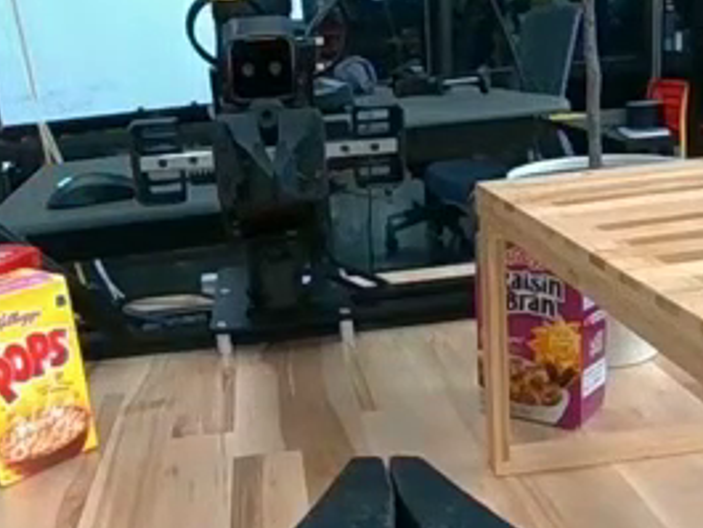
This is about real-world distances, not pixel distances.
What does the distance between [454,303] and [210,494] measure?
352 mm

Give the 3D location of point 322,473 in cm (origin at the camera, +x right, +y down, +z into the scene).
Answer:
(-1.8, 12.8, 51.5)

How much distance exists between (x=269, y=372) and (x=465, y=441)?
20.3 cm

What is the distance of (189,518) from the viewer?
1.551ft

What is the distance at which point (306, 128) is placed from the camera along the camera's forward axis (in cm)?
57.0

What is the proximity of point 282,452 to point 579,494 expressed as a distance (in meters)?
0.187

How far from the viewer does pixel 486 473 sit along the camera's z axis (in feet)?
1.644

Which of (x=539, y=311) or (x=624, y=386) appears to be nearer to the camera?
(x=539, y=311)

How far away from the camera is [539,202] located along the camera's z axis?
15.78 inches

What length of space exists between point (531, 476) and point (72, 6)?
3254mm

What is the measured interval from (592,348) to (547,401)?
43 millimetres

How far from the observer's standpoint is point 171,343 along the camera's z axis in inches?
29.68

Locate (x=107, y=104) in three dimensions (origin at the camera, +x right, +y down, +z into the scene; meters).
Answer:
(-0.956, -0.615, 3.395)

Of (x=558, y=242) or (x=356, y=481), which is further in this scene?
(x=558, y=242)

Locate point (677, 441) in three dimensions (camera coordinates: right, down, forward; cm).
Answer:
(19.5, 10.7, 51.7)

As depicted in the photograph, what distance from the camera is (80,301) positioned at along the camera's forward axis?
737 mm

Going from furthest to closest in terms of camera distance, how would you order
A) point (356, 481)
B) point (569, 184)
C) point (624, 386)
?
point (624, 386)
point (569, 184)
point (356, 481)

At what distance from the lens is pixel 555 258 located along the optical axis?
34.5 centimetres

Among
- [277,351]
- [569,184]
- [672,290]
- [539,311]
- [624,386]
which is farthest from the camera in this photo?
[277,351]

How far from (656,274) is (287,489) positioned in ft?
0.949

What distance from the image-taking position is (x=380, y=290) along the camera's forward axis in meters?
0.816

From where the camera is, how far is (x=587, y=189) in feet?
1.385
